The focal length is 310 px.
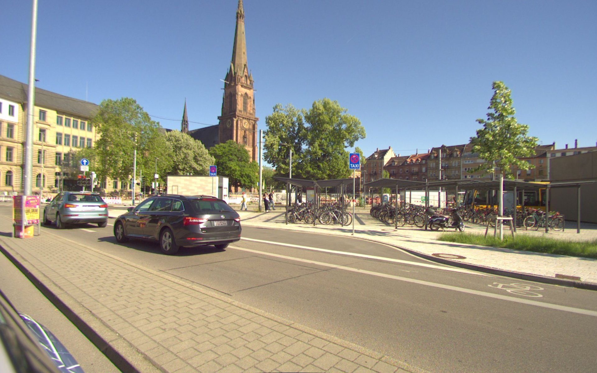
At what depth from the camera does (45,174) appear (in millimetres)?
65732

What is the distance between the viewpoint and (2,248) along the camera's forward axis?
7867mm

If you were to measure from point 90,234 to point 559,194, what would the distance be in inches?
1169

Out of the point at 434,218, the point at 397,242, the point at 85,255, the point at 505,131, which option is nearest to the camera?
the point at 85,255

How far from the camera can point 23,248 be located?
304 inches

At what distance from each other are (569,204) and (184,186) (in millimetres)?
27529

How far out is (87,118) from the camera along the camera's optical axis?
74394 millimetres

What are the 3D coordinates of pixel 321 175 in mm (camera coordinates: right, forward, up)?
(5191, 58700, 1773)

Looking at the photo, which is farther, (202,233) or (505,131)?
(505,131)

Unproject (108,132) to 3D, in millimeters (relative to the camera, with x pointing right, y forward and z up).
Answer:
(-35585, 59638, 9823)

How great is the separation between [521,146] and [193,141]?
240 ft

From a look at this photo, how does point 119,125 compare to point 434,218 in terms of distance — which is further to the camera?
point 119,125

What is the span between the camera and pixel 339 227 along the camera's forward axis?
16537 mm

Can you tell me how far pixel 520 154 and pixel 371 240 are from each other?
21.4 feet

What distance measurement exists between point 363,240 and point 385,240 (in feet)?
2.47

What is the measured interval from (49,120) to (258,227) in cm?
7389

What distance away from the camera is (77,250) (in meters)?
7.40

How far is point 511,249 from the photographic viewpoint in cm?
981

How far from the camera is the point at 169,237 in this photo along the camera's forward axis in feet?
24.6

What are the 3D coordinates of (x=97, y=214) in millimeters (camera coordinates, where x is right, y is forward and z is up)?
(-8430, 13337, -1205)

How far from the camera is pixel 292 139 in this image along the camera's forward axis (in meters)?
66.5

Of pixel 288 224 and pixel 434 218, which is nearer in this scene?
pixel 434 218

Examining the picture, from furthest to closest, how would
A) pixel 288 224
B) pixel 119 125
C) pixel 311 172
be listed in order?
1. pixel 119 125
2. pixel 311 172
3. pixel 288 224
